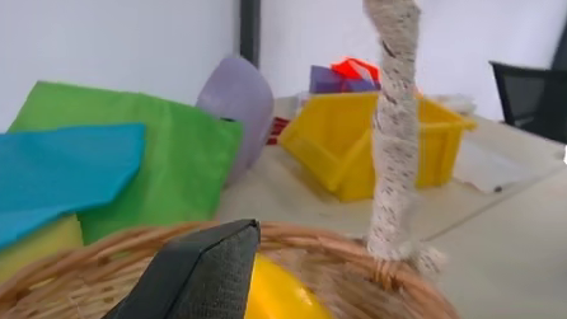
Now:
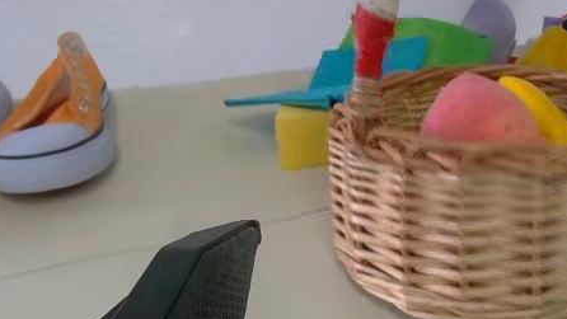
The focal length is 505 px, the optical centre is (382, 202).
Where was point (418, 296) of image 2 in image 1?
out of view
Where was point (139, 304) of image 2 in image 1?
on the gripper
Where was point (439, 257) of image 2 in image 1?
out of view
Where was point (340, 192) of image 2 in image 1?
out of view
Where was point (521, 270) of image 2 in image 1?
out of view
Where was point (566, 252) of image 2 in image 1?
out of view
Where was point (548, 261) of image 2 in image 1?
out of view
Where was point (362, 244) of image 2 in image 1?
out of view
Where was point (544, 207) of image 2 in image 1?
out of view
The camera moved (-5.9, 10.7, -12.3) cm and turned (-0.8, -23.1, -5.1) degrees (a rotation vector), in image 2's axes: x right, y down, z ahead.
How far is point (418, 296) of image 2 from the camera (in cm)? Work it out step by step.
Match in image 1: out of view, so can't triangulate
Estimated depth: about 26.7 cm
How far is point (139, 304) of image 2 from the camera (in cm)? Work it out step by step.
Match in image 1: it moves with the camera, so can't triangulate
Estimated depth: about 6.6 cm
